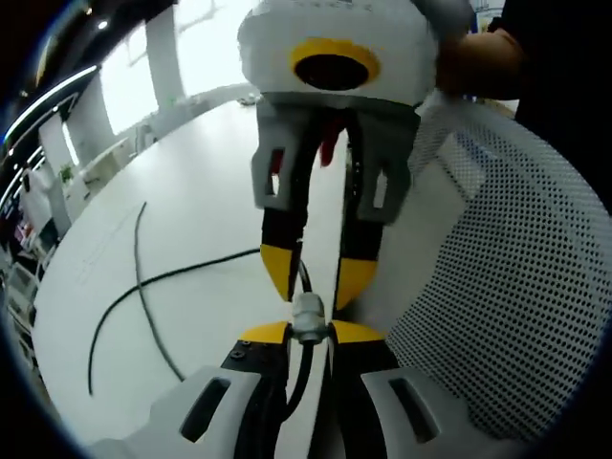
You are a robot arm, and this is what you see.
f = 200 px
Input: For this image, determine the depth of the point at [371, 194]. Tell me briefly.
Output: Looking through the camera, the point at [371, 194] is about 9.6 centimetres away.
Input: For this image, determine the depth of the point at [173, 331]. Tell me briefly.
Output: Looking through the camera, the point at [173, 331] is about 20.7 centimetres away.
Input: For this image, determine the depth of the point at [285, 102]. Tell me briefly.
Output: Looking through the camera, the point at [285, 102] is about 8.5 centimetres away.
Input: For this image, determine the depth of the point at [270, 144]. Tell me briefly.
Output: Looking through the camera, the point at [270, 144] is about 9.9 centimetres away.
